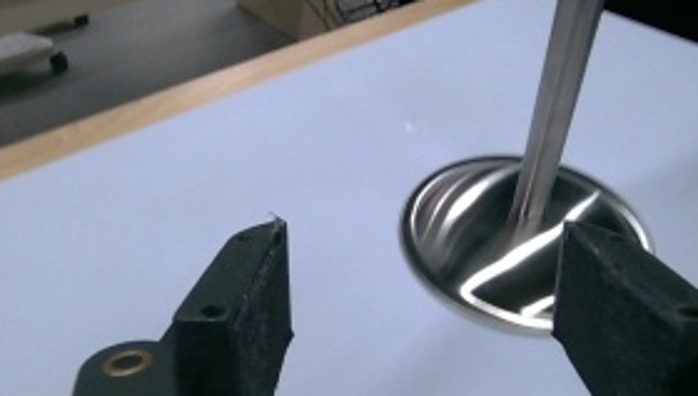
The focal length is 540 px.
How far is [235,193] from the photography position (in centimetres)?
35.5

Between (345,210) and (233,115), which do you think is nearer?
(345,210)

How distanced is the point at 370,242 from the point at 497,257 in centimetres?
7.3

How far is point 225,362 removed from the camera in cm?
7.0

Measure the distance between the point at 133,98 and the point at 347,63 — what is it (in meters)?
1.237

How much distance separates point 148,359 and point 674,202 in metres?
0.353

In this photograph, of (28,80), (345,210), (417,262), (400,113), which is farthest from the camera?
(28,80)

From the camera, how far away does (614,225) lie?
31.6 cm

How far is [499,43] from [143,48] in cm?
155.1

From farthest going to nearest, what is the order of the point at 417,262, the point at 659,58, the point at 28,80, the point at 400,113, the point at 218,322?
the point at 28,80
the point at 659,58
the point at 400,113
the point at 417,262
the point at 218,322

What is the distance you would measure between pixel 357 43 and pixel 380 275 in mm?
306

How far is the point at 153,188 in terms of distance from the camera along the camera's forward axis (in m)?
0.362

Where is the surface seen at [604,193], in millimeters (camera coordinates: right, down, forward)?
(162, -3, 337)

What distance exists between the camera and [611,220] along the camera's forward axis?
319 mm

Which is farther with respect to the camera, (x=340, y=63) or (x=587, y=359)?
(x=340, y=63)

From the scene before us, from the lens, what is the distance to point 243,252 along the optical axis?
3.50 inches

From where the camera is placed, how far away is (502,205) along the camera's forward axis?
0.326 metres

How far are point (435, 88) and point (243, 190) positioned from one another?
18.9 centimetres

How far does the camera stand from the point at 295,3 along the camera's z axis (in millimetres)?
1716

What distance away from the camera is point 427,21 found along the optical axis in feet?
1.819

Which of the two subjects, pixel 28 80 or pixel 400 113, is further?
pixel 28 80

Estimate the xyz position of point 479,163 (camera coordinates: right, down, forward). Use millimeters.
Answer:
(88, -23, 360)

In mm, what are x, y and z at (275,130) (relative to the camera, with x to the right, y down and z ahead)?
(-55, -50, 410)
